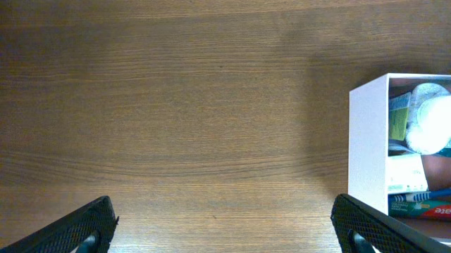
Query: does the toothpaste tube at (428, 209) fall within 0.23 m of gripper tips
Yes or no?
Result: no
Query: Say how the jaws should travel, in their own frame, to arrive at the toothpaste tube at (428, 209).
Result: right 0.289 m, then down 0.177 m, then forward 0.169 m
